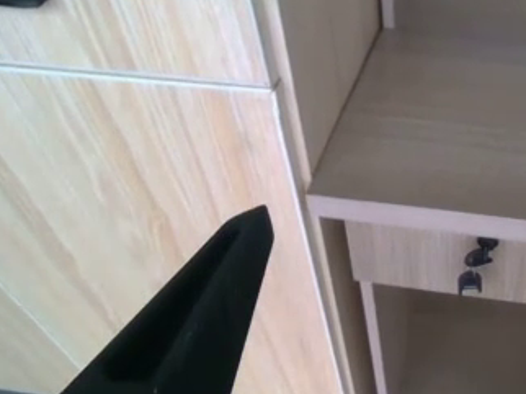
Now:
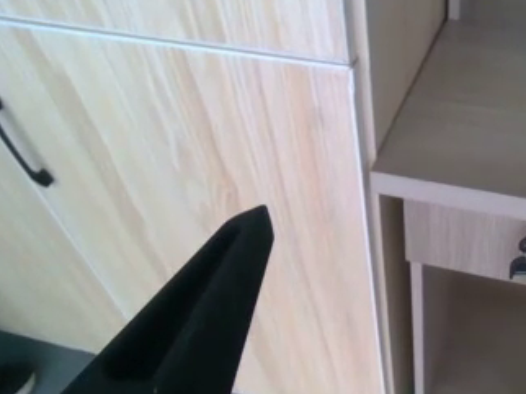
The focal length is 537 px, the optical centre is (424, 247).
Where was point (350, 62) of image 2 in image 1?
[271, 85]
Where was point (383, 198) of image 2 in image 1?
[323, 221]
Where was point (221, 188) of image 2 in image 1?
[152, 220]
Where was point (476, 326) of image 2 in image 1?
[438, 334]
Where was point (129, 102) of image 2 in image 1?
[41, 136]
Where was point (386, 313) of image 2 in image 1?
[340, 334]
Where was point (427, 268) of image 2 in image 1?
[377, 287]
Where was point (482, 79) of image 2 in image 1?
[420, 89]
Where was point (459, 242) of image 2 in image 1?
[406, 260]
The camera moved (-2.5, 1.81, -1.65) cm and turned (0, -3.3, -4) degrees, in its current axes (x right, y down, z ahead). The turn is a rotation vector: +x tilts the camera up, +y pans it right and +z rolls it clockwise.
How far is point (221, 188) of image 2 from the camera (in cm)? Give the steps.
In image 1: (152, 220)
Lens distortion: small
With the camera's turn undone = (152, 220) rotated by (0, 3.3, 4) degrees = (192, 203)
Parallax in x = 192 - 221 = -29 px
Pixels from centre = 192 - 424 = -232 px
Depth = (focal length × move right - pixels from centre × move ahead) / parallax = (537 × (-2.5) - (-232) × (-1.65)) / (-29) = (-1342.5 - 382.8) / (-29) = -1725.3 / (-29) = 59.5 cm
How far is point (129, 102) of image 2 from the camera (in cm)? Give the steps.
In image 1: (41, 136)
Lens distortion: small
With the camera's turn undone = (41, 136) rotated by (0, 3.3, 4) degrees = (94, 116)
Parallax in x = 94 - 129 = -35 px
Pixels from centre = 94 - 424 = -330 px
Depth = (focal length × move right - pixels from centre × move ahead) / parallax = (537 × (-2.5) - (-330) × (-1.65)) / (-35) = (-1342.5 - 544.5) / (-35) = -1887 / (-35) = 53.9 cm
